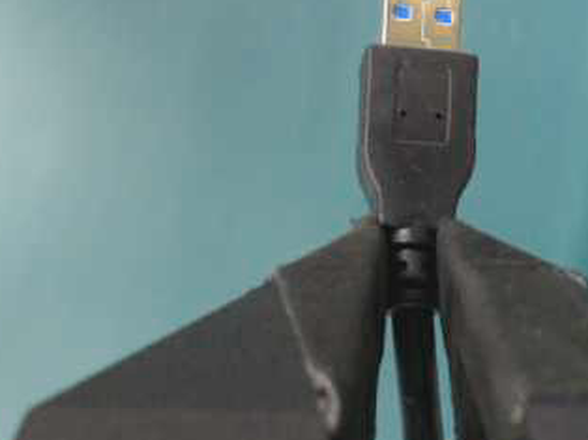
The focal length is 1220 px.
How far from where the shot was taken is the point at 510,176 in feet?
0.708

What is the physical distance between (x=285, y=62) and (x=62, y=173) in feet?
0.151

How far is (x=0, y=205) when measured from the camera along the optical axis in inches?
9.04

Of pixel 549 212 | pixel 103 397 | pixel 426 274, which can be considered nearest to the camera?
pixel 103 397

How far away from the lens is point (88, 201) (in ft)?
0.746

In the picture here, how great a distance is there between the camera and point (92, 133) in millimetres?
230

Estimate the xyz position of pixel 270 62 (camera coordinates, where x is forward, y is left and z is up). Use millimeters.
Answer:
(229, 4, 29)

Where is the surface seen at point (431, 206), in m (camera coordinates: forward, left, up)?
(0.162, -0.018, 0.002)

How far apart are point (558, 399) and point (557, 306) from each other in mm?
28

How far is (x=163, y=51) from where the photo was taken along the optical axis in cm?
23.3

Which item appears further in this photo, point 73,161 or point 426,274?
point 73,161

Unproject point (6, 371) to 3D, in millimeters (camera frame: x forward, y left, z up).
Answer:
(222, 51, -27)

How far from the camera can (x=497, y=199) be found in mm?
215

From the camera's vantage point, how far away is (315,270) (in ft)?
0.416

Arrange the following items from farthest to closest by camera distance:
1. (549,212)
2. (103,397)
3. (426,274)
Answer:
(549,212), (426,274), (103,397)

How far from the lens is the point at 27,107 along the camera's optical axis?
23.4cm

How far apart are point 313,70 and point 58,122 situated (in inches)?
1.92

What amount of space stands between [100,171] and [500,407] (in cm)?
14.7

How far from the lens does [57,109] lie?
0.764ft

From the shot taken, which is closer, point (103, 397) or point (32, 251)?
point (103, 397)

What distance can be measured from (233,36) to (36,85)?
38 millimetres

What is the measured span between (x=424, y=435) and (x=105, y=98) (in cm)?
10.5

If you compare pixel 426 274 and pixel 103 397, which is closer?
pixel 103 397
